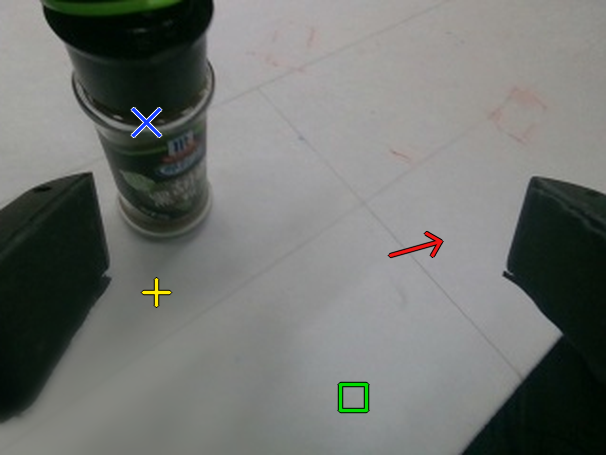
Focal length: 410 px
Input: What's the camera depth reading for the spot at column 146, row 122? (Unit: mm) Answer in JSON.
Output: {"result_mm": 118}
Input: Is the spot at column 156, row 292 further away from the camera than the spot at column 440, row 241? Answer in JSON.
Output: {"result": false}
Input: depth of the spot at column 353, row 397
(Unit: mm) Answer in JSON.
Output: {"result_mm": 166}
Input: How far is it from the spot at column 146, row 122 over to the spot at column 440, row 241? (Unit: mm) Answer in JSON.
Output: {"result_mm": 151}
